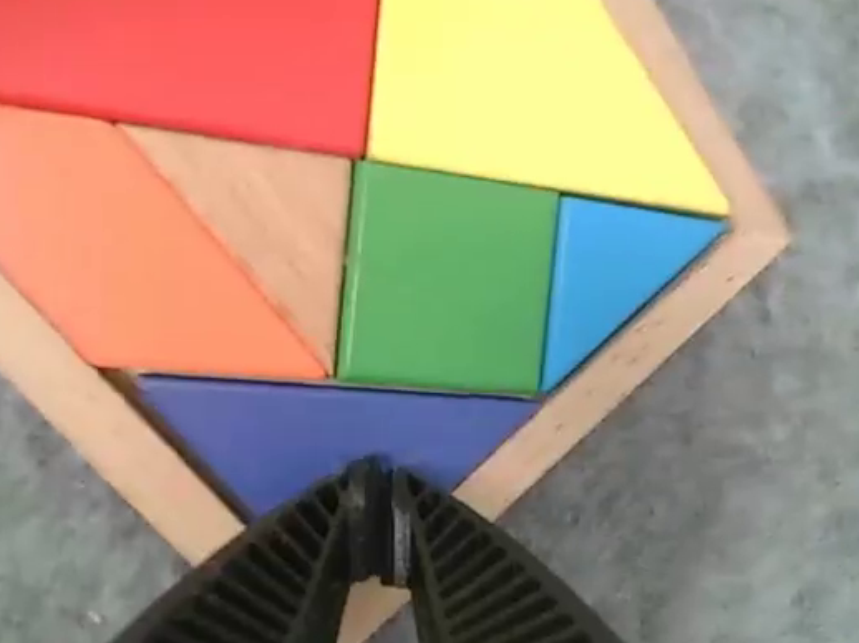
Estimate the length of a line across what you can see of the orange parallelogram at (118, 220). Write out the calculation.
Physical span ≈ 2.6 cm
Endpoints: (34, 302), (165, 177)
Apparent span = √((165 − 34)² + (302 − 177)²) = 181 px
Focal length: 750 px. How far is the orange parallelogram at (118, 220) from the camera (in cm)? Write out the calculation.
Distance = focal length × physical span / apparent span = 750 × 2.6 / 181 = 10.8 cm
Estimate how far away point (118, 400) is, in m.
0.111
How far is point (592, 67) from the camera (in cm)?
12.9
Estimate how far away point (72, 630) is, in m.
0.118
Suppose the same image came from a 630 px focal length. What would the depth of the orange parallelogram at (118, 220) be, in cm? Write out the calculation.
Distance = focal length × physical span / apparent span = 630 × 2.6 / 181 = 9.0 cm
